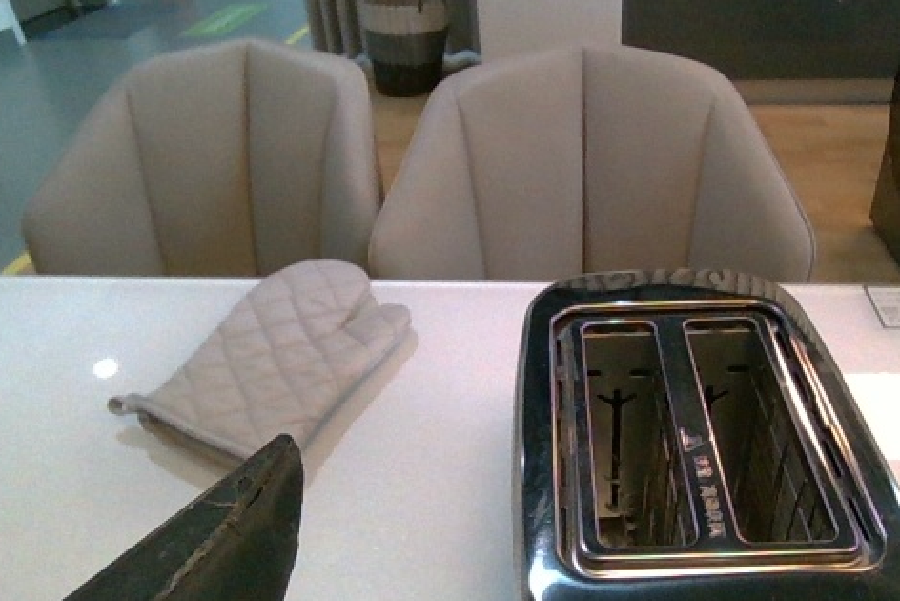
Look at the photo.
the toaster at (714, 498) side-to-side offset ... Right by 55 millimeters
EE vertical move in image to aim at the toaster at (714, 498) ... Down
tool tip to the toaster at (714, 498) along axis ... 142 millimeters
